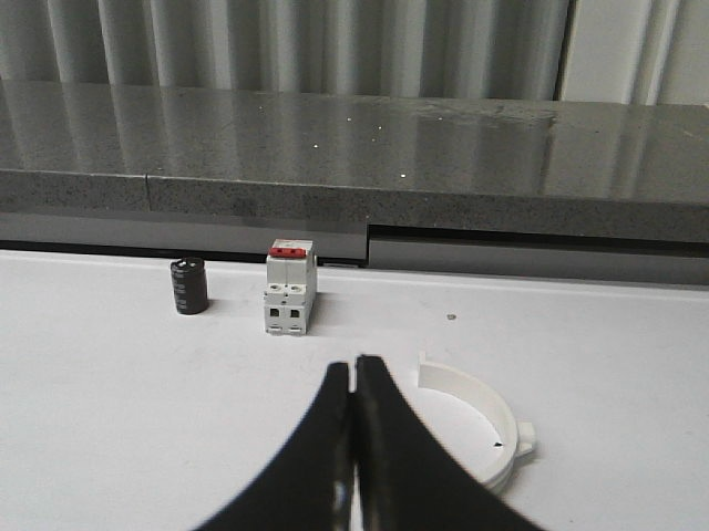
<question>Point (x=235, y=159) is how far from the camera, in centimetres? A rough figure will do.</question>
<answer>63</answer>
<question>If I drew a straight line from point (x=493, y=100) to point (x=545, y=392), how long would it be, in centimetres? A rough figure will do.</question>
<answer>79</answer>
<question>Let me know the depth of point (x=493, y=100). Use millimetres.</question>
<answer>1082</answer>
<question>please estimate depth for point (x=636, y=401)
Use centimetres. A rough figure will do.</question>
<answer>41</answer>
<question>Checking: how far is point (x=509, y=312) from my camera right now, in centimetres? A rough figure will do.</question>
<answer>52</answer>
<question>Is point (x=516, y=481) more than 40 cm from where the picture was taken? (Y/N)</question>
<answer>N</answer>
